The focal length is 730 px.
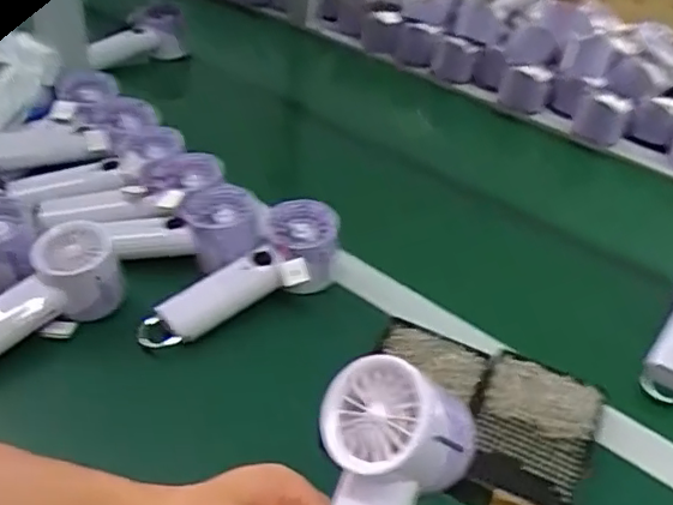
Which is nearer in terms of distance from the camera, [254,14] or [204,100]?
[204,100]

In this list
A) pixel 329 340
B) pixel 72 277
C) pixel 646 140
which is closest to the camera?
pixel 72 277

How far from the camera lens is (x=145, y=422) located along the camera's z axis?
22.79 inches

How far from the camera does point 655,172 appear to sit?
959 mm

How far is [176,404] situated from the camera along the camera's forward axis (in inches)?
23.18

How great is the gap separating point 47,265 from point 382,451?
1.104ft

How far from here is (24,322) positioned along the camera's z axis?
1.882ft

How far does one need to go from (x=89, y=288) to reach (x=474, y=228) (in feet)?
2.496

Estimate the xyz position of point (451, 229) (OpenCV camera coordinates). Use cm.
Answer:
(19.3, -3.8, 122.5)

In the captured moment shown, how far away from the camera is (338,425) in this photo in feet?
1.282

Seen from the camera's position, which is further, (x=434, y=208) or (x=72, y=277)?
(x=434, y=208)

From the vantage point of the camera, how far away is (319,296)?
0.668 m

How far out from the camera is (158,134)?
2.378 ft

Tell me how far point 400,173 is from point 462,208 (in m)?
0.120

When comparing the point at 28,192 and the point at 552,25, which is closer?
the point at 28,192

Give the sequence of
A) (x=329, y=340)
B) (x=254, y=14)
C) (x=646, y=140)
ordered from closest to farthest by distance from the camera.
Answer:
(x=329, y=340) < (x=646, y=140) < (x=254, y=14)

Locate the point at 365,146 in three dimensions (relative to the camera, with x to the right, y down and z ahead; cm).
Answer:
(4.3, -15.8, 109.2)

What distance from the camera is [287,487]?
401 millimetres

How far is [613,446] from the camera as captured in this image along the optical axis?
0.552 metres

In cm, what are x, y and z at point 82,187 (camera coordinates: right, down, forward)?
(-24.5, -6.2, 69.3)

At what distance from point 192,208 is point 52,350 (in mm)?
174

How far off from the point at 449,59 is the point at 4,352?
819 millimetres

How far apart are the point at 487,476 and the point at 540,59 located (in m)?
0.707
